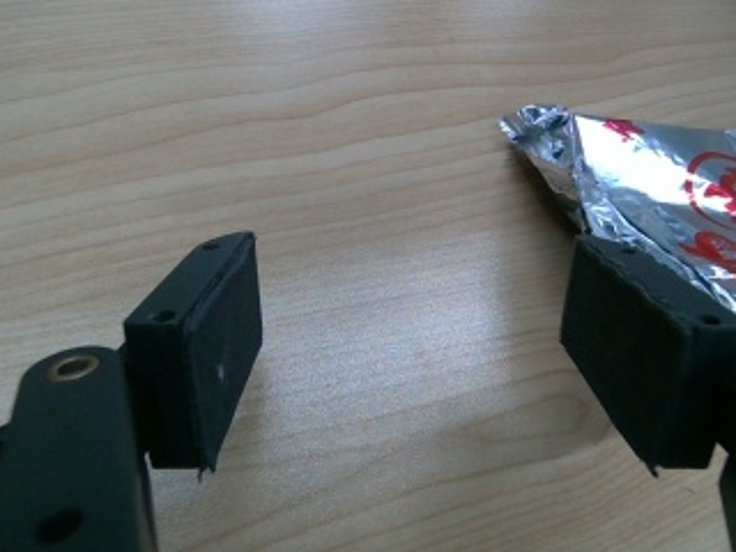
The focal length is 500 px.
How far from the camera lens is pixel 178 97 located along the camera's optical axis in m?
0.16

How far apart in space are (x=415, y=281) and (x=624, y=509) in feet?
0.25

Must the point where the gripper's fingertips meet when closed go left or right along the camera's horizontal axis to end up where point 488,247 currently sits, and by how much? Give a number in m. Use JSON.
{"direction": "right", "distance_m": 0.029}

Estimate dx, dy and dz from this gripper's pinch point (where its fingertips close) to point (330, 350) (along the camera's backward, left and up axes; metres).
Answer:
(-0.020, 0.017, -0.024)

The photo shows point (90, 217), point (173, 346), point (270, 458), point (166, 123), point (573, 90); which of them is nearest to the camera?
point (173, 346)

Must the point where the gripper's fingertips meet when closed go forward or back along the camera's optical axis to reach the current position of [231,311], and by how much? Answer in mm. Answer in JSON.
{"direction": "back", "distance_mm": 19}

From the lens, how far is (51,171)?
0.14 m

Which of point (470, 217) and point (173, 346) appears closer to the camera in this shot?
point (173, 346)

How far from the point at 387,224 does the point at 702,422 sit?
0.316 ft

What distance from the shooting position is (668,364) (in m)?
0.07

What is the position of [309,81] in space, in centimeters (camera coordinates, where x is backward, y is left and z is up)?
(-17.6, 2.0, 6.8)

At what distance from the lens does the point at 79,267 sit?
130mm

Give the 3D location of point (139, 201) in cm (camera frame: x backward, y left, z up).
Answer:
(-14.2, 6.5, 2.1)

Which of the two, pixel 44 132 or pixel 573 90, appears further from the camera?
pixel 573 90

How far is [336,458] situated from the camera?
11.4cm

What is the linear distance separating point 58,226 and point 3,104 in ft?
0.17

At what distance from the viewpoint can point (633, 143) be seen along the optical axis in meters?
0.17

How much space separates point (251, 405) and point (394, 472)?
1.44 inches

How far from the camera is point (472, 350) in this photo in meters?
0.13

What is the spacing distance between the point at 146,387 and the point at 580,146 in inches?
5.39

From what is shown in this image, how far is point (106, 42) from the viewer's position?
172 millimetres

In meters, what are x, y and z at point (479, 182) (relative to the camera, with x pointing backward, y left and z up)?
(-0.162, -0.037, 0.030)

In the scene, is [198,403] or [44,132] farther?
[44,132]

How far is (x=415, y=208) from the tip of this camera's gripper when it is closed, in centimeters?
4.9

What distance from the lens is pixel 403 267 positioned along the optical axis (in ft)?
0.47

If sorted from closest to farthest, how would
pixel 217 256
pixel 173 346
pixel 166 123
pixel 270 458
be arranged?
pixel 173 346 → pixel 217 256 → pixel 270 458 → pixel 166 123

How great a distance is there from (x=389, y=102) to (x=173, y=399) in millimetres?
134
